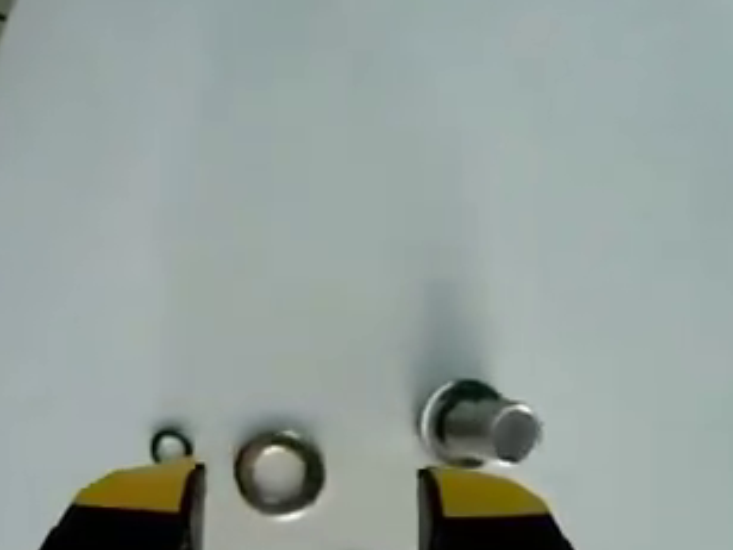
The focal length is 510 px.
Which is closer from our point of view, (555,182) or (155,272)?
(155,272)

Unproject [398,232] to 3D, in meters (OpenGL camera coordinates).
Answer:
(0.014, 0.018, -0.214)

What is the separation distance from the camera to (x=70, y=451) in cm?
17.8

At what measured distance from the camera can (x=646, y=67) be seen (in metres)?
0.256

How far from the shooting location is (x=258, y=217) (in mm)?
211

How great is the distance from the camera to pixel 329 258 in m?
0.209

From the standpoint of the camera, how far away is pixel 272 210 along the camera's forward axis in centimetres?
21.2

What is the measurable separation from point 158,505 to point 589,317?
192mm

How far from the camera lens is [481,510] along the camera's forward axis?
0.283 feet

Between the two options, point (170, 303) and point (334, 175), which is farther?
point (334, 175)

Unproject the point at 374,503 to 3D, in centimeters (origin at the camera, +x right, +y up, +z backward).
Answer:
(0.6, -9.0, -18.5)

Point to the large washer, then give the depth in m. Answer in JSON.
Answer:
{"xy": [279, 467], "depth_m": 0.185}

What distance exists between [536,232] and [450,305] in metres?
0.054

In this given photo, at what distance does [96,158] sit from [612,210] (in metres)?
0.251

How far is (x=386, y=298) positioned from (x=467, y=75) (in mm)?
123

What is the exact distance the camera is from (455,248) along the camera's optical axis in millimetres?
214

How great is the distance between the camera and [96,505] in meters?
0.077
